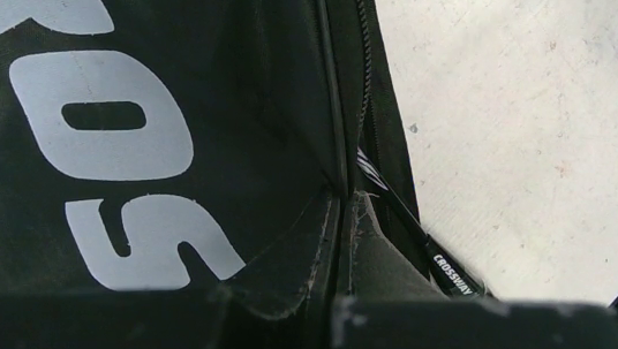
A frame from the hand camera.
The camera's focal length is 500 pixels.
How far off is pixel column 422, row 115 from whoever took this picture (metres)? 0.250 m
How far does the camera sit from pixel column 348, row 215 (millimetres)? 117 mm
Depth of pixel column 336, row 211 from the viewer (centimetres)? 12.2 cm
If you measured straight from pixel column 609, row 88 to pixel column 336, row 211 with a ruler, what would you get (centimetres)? 24.3 cm
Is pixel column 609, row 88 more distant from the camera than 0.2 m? Yep
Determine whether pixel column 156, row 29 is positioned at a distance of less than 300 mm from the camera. Yep
